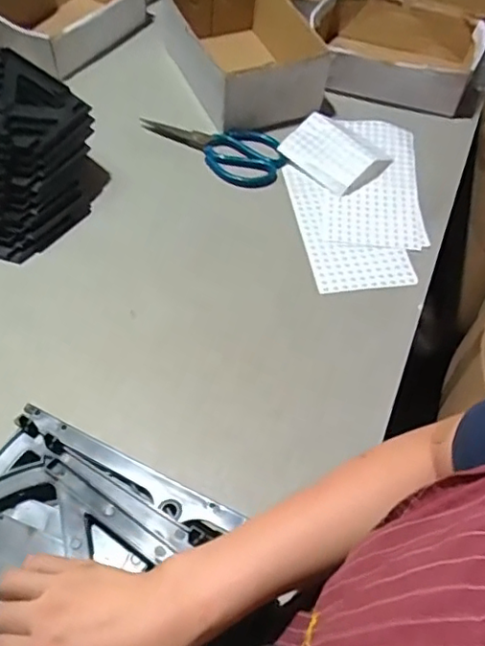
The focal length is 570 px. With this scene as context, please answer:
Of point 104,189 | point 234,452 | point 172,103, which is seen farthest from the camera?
point 172,103

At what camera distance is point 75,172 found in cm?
75.3

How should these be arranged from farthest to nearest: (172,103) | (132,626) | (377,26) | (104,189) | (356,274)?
(377,26) → (172,103) → (104,189) → (356,274) → (132,626)

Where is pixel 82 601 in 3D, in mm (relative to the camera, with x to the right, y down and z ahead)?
(-103, 179, 341)

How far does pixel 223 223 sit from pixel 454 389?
0.377 m

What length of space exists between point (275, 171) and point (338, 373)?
0.327 metres

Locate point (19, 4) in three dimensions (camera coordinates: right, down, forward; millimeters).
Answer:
(-397, -555, 1065)

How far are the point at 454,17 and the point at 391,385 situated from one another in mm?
678

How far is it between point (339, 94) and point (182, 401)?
1.933 ft

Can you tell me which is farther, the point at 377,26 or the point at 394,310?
the point at 377,26

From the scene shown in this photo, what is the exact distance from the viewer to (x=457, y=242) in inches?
38.73

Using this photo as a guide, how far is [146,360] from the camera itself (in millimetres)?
622

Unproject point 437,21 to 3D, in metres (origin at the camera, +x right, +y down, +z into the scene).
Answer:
(0.306, -0.471, 1.009)

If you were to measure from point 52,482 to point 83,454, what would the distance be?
0.041 m

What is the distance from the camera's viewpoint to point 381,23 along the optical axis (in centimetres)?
103.1

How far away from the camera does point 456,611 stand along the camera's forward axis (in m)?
0.199

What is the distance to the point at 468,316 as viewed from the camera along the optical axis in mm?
1056

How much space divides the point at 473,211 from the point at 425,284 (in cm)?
31.7

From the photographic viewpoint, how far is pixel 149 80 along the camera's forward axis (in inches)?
36.48

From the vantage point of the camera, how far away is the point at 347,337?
68.3cm

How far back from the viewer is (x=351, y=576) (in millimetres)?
283

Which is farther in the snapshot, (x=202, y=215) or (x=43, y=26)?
(x=43, y=26)

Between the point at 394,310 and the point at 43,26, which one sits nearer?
the point at 394,310
